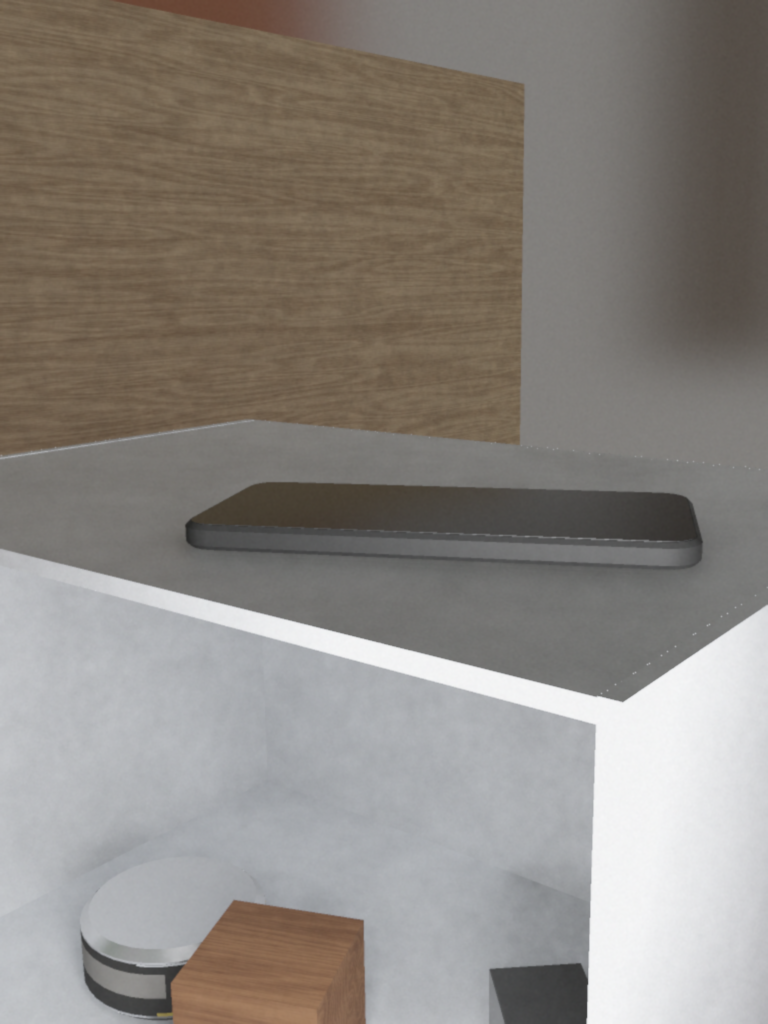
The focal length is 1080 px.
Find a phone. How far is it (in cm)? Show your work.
Location: (456, 524)
Edge pixels: (203, 511), (699, 532)
Size in pixels = sqrt((699 - 203)^2 + (532 - 511)^2) = 496 px
Real size ≈ 15.7 cm
Depth = focal length * real size / size in pixels = 1080 * 15.7 / 496 = 34.2 cm
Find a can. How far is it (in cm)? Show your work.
Location: (155, 928)
Edge pixels: (97, 1000), (212, 858)
Size in pixels = sqrt((212 - 97)^2 + (1000 - 858)^2) = 183 px
Real size ≈ 8.4 cm
Depth = focal length * real size / size in pixels = 1080 * 8.4 / 183 = 49.6 cm
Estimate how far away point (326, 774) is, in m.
0.666
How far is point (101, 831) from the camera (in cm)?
59.8
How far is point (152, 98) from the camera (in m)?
3.900
